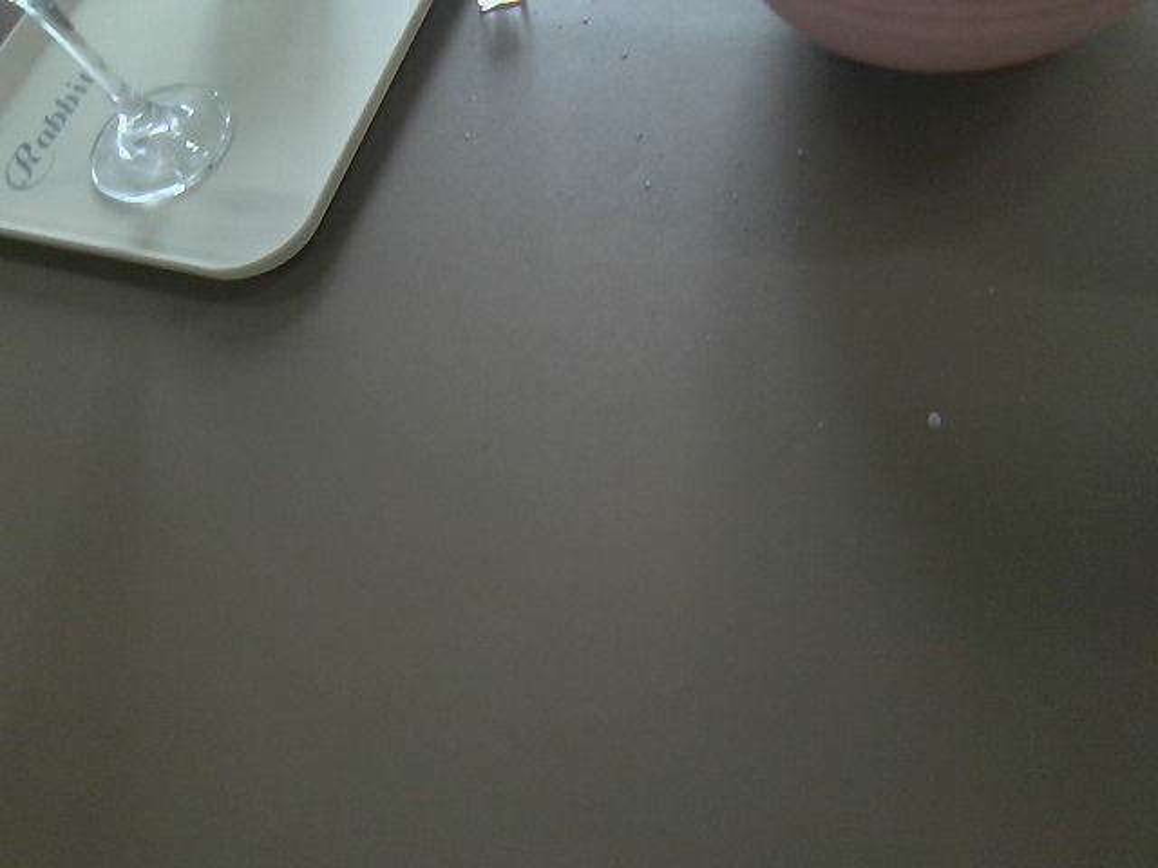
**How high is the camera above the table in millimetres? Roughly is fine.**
around 257 mm

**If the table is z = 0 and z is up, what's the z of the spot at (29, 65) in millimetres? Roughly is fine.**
around 18 mm

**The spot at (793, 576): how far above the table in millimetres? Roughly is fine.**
around 0 mm

